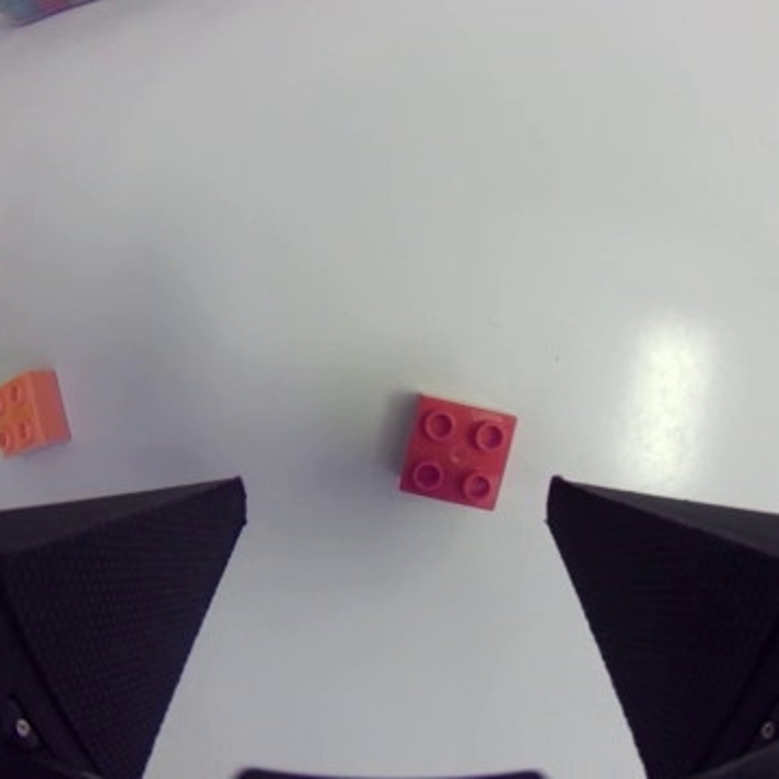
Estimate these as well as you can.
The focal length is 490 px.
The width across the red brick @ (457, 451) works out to 3.2 cm.
